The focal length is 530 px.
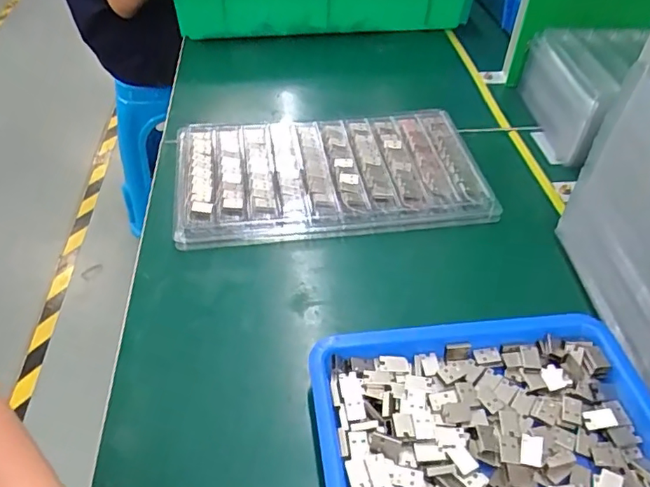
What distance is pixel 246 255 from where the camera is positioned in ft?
1.532

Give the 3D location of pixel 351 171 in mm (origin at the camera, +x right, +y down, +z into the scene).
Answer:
(26, -72, 531)

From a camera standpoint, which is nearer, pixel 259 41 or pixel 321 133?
pixel 321 133

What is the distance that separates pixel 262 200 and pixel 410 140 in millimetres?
177

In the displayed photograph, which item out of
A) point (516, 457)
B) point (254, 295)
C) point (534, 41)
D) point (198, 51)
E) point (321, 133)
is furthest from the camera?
point (198, 51)

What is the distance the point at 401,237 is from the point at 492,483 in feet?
0.735

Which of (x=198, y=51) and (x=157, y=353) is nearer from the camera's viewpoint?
(x=157, y=353)

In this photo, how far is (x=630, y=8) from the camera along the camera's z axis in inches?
26.47

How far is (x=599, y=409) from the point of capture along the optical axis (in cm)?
35.6

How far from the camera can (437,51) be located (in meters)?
0.731

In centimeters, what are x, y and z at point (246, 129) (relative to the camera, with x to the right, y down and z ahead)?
(-8.5, -12.4, 57.4)

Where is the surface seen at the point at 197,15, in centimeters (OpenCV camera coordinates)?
(-18.3, -32.7, 75.3)

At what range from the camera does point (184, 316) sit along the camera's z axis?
0.418 metres

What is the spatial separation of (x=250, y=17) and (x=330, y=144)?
32.8 centimetres

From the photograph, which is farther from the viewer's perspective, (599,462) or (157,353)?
(157,353)

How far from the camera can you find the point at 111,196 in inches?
64.20

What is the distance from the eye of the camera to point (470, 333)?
0.384m

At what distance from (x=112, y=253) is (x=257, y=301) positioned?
4.767ft

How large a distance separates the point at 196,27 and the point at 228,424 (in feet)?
2.006

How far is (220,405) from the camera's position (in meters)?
0.373

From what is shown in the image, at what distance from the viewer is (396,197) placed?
50.3cm

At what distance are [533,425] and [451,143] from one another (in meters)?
0.302

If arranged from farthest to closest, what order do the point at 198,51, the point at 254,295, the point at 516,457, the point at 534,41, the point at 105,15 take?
the point at 105,15
the point at 198,51
the point at 534,41
the point at 254,295
the point at 516,457
